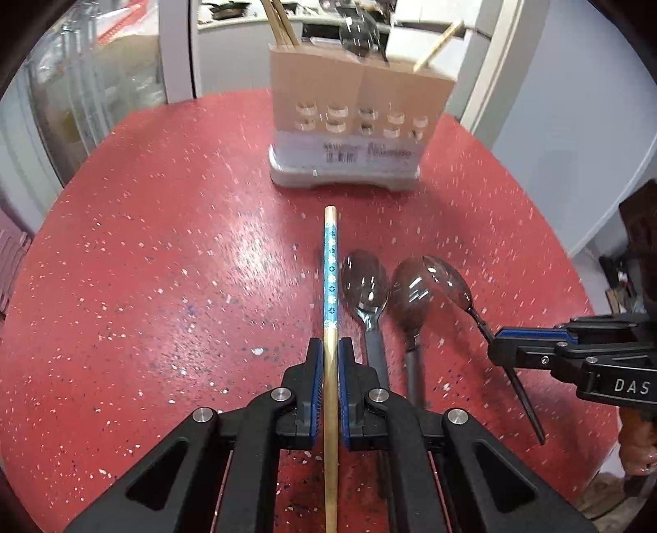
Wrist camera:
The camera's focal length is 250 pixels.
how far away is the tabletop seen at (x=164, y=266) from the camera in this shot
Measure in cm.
Somewhere near 16.8 cm.

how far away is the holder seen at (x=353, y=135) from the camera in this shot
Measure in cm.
Somewhere near 18.6 cm.

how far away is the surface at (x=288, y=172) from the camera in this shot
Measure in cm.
Somewhere near 21.1 cm.

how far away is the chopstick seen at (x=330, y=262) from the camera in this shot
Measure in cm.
Somewhere near 14.7 cm.

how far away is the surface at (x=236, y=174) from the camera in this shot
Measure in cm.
Somewhere near 23.3 cm.

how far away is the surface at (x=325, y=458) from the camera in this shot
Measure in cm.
Somewhere near 10.5 cm.

